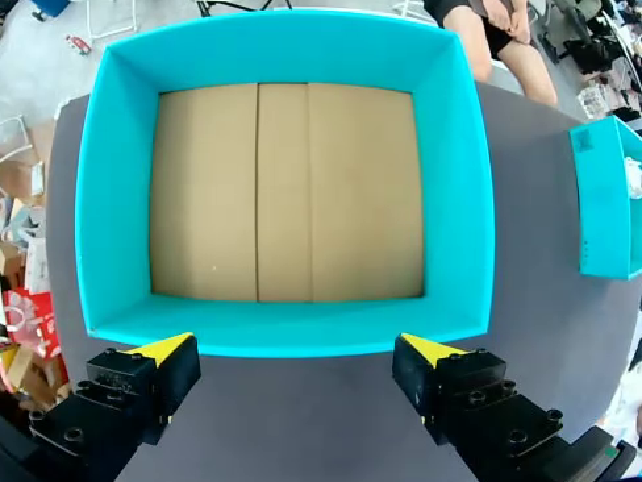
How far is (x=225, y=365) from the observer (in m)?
0.332

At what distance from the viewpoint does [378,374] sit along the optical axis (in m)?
0.353

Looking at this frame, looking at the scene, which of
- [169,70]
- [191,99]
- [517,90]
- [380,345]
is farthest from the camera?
[517,90]

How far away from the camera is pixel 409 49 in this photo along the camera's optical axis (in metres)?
0.237

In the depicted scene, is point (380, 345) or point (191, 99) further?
point (191, 99)

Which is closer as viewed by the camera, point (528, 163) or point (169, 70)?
point (169, 70)

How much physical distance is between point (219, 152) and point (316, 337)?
24.5cm

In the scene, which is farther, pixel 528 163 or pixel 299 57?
pixel 528 163

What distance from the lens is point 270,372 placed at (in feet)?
1.110

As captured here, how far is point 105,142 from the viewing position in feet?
0.675

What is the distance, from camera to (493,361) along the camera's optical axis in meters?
0.067

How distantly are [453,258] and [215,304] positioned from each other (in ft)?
0.890

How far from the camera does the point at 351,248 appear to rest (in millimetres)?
335

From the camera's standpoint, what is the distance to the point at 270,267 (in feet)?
1.072

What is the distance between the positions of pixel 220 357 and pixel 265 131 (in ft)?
0.983

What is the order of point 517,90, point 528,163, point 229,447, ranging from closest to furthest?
point 229,447 → point 528,163 → point 517,90

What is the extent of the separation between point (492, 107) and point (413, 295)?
0.333 meters

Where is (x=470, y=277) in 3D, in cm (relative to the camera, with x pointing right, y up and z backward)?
(14.5, -3.5, -24.0)

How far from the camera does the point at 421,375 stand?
0.261 ft

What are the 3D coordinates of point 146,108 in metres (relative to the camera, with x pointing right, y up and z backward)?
(-0.220, 0.170, -0.276)

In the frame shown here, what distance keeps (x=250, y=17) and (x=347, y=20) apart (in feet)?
0.297

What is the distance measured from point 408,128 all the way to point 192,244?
318mm

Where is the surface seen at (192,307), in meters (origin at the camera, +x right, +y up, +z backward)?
(-0.143, -0.076, -0.284)
